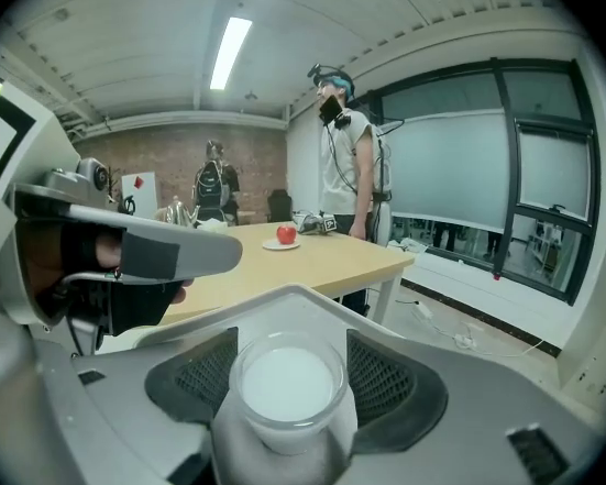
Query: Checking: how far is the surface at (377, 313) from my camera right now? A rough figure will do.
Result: Roughly 61 cm from the viewpoint.
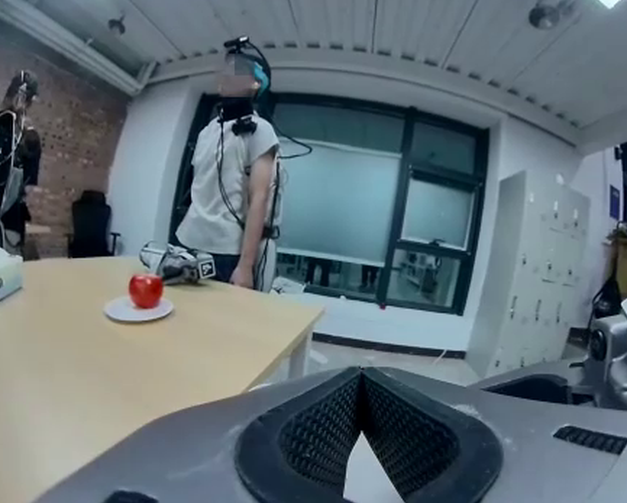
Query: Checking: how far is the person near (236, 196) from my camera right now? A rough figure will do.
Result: Roughly 81 cm from the viewpoint.
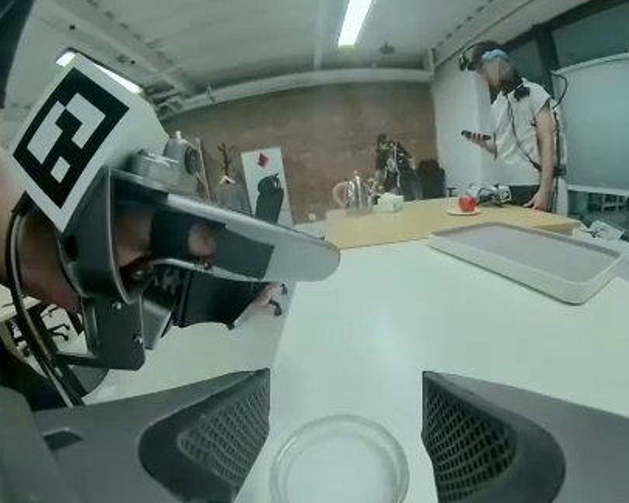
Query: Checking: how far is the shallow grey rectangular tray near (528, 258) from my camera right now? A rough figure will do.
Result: Roughly 34 cm from the viewpoint.
